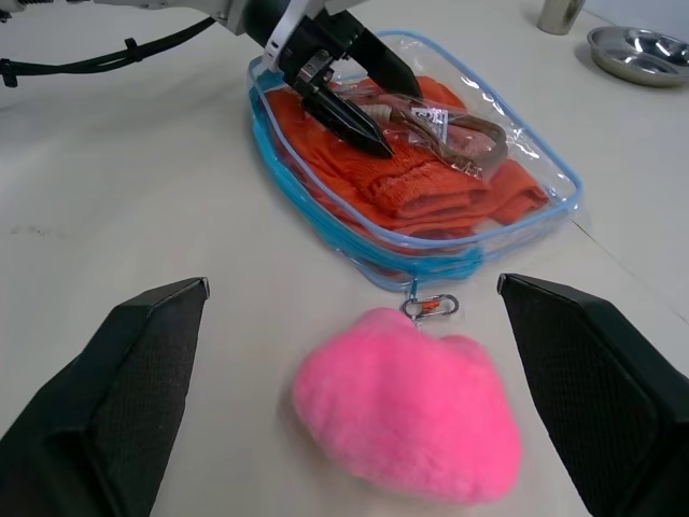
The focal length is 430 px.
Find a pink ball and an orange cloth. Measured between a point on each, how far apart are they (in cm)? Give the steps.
Pink ball: at (403, 404), depth ≈ 15.3 cm
Orange cloth: at (410, 193), depth ≈ 26.0 cm
Gap in the image plane ≈ 9.5 cm
Depth gap = 26.0 - 15.3 = 10.7 cm
Total distance = sqrt(gap in the image plane^2 + depth gap^2) = sqrt(9.5^2 + 10.7^2) = 14.3 cm
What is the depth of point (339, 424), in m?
0.16
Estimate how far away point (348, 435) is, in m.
0.15
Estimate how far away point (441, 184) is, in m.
0.27
